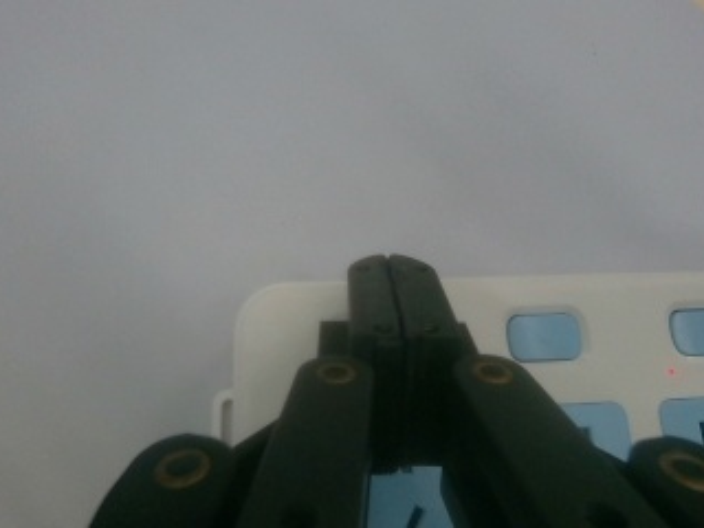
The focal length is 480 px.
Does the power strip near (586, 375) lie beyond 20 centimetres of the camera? no
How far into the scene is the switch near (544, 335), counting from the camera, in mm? 118 millimetres
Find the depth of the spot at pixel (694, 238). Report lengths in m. 0.162 metres
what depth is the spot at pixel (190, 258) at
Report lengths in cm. 14.6 centimetres
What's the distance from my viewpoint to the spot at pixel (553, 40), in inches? 7.0 inches
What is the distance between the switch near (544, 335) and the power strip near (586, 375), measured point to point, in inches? 0.5 inches
